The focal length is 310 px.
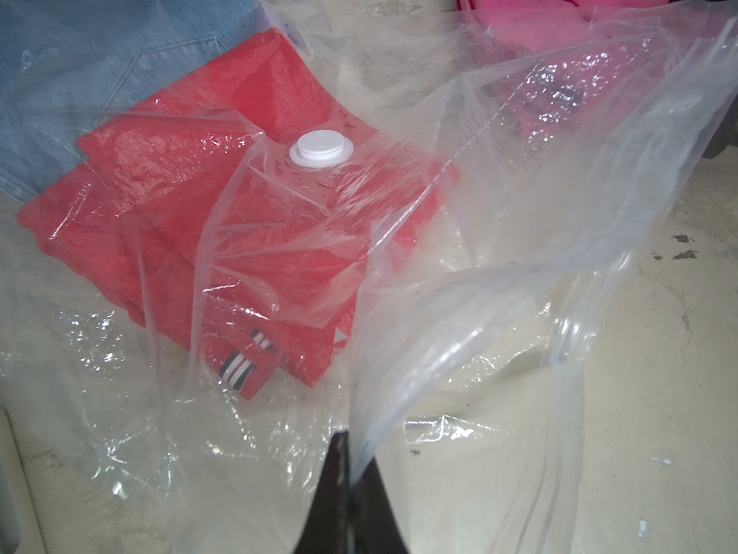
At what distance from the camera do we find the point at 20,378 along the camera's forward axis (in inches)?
9.16

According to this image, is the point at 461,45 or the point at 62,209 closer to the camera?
the point at 62,209

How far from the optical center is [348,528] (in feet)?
0.231

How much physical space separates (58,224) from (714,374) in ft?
1.777

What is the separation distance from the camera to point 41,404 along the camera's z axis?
229mm

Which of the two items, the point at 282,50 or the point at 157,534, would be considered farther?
the point at 282,50

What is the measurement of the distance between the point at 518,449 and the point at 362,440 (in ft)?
0.682

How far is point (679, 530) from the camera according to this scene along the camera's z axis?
236mm

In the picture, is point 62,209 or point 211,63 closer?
point 62,209

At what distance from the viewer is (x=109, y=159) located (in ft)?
0.764

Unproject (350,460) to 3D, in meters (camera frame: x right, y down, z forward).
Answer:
(-0.005, 0.047, 0.085)

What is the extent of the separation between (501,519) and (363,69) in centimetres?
43.3

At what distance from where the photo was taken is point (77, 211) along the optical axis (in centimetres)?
22.7

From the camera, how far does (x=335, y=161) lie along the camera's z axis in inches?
10.50

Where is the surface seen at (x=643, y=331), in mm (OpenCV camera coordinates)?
(241, 45, 283)

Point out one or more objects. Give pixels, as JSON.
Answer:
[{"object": "bag", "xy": [521, 231]}, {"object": "denim", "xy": [18, 96]}, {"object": "red trousers", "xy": [191, 216]}]

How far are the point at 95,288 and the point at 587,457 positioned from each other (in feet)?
1.386

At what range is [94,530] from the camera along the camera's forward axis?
20.7cm
